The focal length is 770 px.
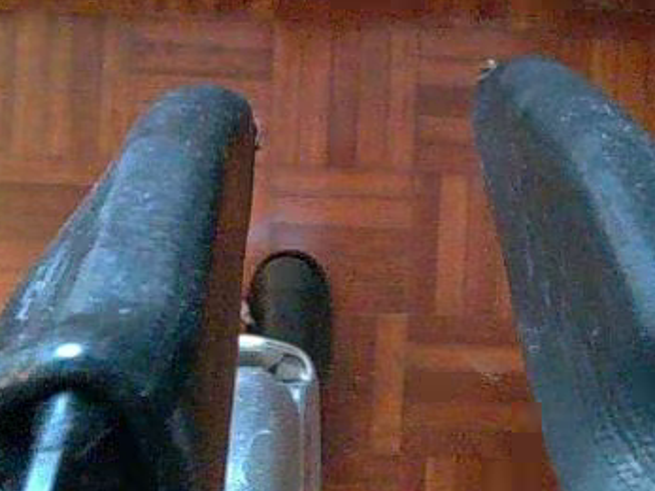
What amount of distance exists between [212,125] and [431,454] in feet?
2.168

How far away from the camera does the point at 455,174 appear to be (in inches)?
26.51

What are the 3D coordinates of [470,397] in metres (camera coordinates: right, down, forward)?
(0.128, 0.136, 0.692)

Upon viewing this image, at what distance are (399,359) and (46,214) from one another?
0.341 meters

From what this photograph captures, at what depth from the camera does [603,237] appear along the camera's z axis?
0.207ft

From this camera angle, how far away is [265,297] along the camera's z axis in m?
0.667

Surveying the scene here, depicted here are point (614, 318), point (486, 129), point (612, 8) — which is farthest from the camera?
point (612, 8)

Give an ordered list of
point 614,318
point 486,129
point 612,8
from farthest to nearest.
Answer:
1. point 612,8
2. point 486,129
3. point 614,318

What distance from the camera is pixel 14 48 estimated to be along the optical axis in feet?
2.212

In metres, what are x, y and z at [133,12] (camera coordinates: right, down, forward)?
(-0.175, -0.208, 0.668)

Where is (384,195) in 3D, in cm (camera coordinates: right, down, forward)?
(4.9, -4.5, 67.8)

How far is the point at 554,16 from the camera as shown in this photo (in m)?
0.661

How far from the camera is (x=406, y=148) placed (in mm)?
673

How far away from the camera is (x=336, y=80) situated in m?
0.672

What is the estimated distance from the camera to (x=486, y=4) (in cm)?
66.1

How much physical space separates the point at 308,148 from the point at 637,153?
2.022ft

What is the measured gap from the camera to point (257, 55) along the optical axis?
672 millimetres

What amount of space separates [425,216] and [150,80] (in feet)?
0.901

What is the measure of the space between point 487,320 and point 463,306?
0.025 m

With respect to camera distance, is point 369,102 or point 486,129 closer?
point 486,129

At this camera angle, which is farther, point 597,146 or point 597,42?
point 597,42

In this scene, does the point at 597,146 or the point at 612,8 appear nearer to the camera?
the point at 597,146
